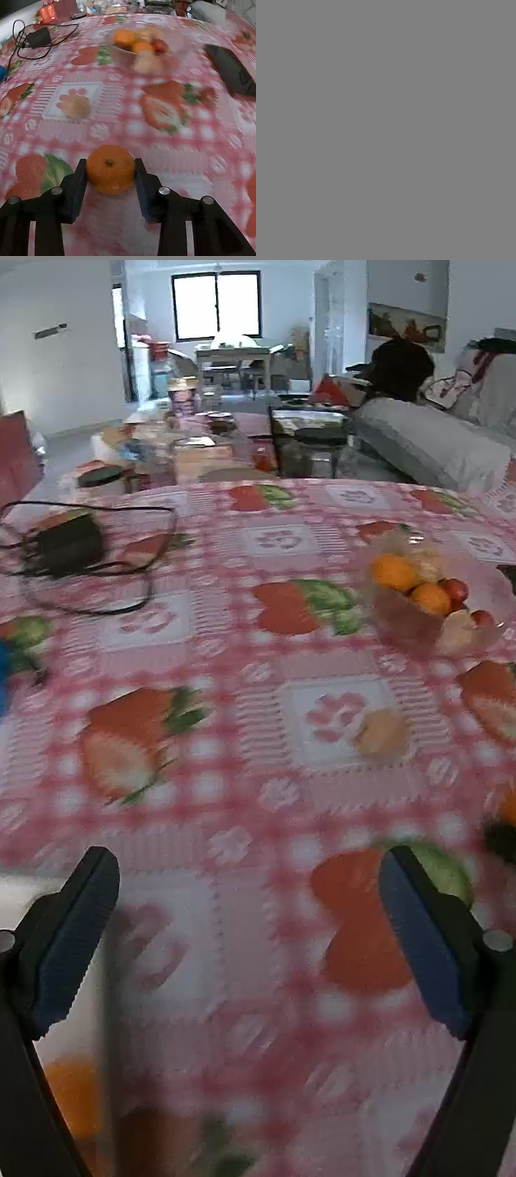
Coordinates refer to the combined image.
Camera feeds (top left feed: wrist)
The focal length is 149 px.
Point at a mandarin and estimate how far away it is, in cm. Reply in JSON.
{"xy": [109, 176], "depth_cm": 9.3}
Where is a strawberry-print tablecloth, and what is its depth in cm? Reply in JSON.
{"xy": [157, 128], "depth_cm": 14.9}
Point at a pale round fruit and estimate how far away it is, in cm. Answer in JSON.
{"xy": [77, 106], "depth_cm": 18.4}
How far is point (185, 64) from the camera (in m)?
0.21
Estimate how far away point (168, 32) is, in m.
0.20
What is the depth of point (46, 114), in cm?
18.4
